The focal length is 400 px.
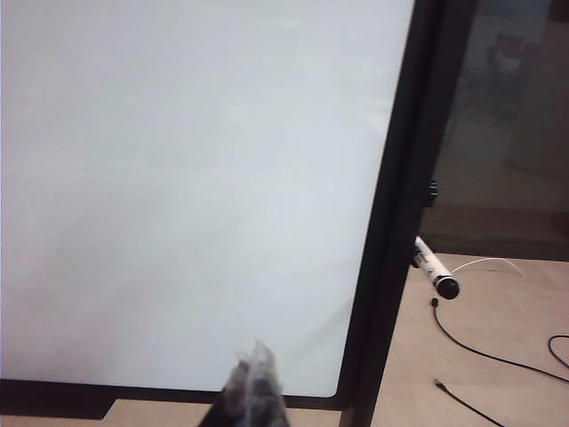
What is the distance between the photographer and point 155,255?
33.8 cm

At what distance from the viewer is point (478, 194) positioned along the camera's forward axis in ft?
6.641

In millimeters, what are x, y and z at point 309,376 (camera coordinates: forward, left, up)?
(390, -19, -158)

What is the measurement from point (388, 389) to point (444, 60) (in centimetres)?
121.9

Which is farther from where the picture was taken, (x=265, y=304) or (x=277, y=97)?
(x=265, y=304)

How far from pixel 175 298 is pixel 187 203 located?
92 millimetres

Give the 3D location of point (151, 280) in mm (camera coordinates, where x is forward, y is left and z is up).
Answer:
(348, 118, -59)

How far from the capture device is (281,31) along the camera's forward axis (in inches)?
10.63

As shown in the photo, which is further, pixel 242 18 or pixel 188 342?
pixel 188 342

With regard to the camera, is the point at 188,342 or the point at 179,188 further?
the point at 188,342

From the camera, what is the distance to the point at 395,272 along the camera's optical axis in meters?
0.331

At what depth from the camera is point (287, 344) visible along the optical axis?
37.5 centimetres

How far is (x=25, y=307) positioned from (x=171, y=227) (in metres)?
0.158

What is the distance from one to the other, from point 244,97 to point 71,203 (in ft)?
0.526

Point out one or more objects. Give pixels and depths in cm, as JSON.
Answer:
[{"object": "pen", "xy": [434, 269], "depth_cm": 29.4}]

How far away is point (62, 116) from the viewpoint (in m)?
0.291

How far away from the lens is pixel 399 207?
0.307 meters

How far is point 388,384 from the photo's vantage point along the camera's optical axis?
4.229 feet
